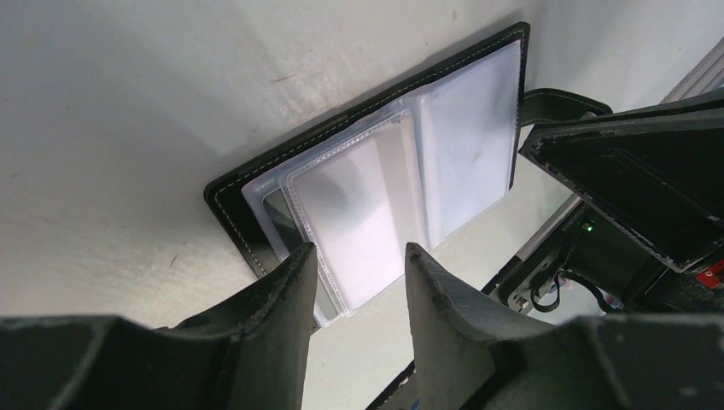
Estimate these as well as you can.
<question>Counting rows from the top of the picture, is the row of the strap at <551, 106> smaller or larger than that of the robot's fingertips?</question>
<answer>Smaller</answer>
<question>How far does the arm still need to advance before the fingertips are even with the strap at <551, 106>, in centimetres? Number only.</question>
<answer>8.7</answer>
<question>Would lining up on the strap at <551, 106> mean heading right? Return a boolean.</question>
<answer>True</answer>
